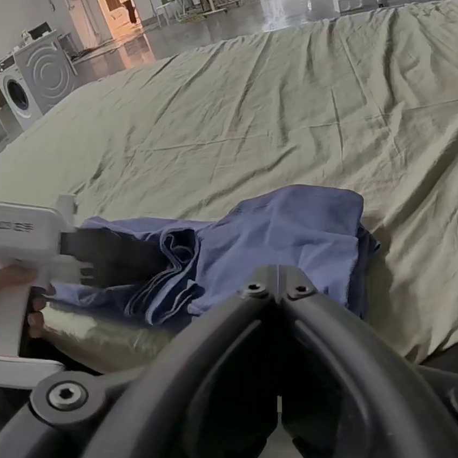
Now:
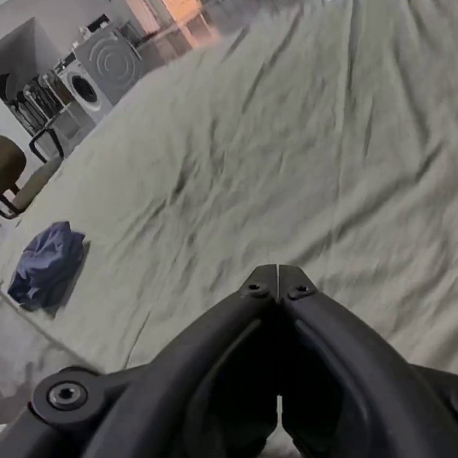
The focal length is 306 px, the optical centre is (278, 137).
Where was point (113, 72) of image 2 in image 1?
[47, 82]
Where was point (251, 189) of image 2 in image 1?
[151, 176]
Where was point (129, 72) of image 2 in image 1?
[62, 84]
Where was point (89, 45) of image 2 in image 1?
[29, 51]
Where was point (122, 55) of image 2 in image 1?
[58, 66]
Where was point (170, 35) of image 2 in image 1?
[107, 54]
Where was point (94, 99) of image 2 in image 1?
[25, 106]
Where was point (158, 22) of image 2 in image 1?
[97, 40]
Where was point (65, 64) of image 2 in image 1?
[3, 66]
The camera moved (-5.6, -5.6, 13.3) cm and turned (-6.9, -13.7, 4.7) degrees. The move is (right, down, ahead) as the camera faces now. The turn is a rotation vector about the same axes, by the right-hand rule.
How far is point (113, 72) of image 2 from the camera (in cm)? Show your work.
Same point in image 1: (47, 82)
Lens distortion: too large to triangulate
Depth ≈ 254.1 cm
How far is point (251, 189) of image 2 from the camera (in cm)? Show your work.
Same point in image 1: (151, 176)
Lens distortion: too large to triangulate
Depth ≈ 43.0 cm
